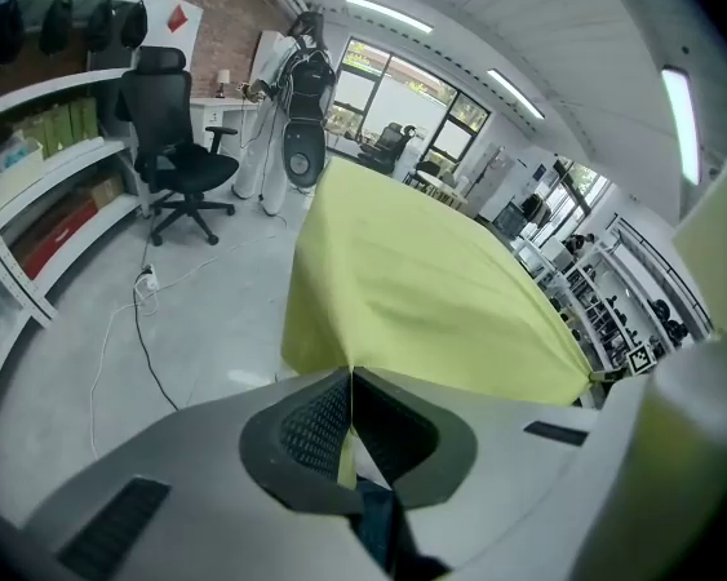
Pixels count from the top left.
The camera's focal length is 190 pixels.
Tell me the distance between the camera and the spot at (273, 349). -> 1.141 m
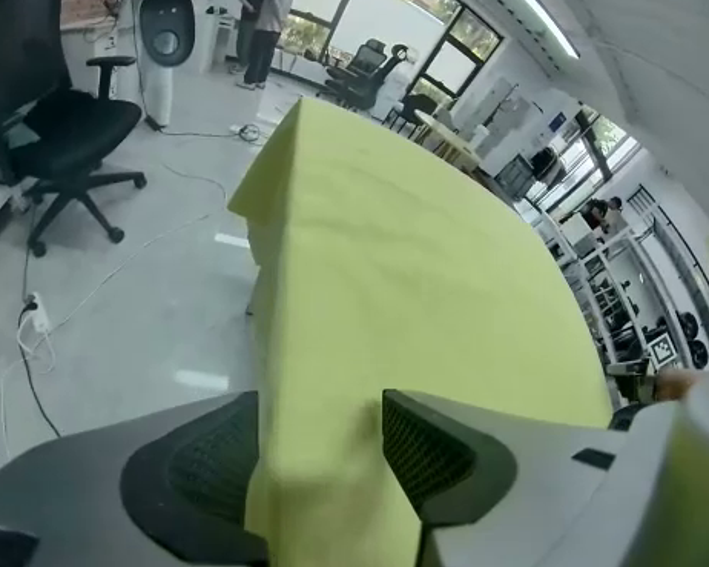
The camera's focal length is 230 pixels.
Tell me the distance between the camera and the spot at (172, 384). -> 0.779 m
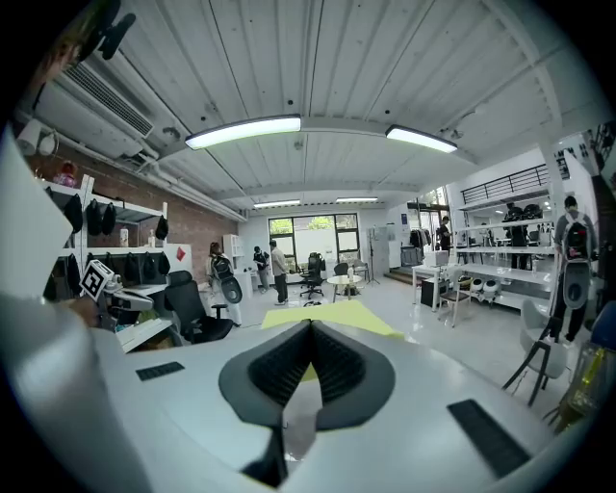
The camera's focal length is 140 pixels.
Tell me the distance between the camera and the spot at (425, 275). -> 4.609 m
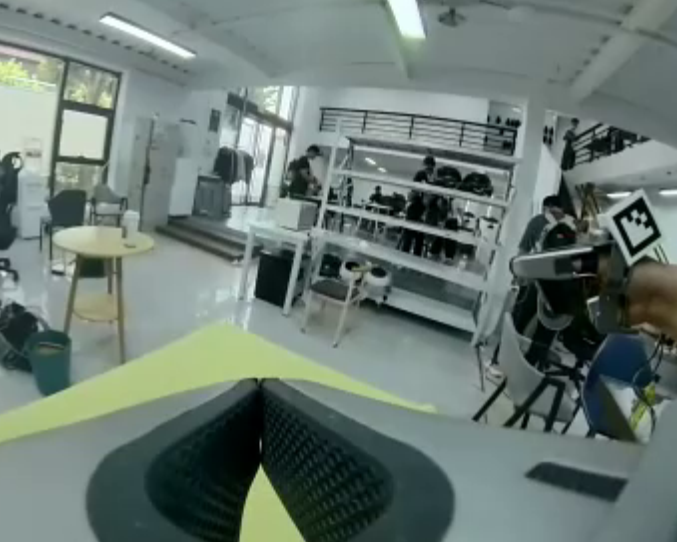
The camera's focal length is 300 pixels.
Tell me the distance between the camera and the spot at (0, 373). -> 1.233 m
